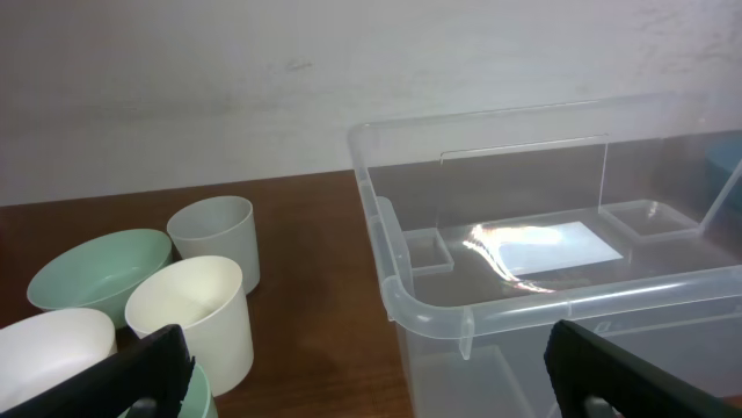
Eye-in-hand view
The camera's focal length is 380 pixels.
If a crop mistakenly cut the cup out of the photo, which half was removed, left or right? left
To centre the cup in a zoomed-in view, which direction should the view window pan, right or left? left
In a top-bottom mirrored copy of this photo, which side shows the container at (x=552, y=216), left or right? right
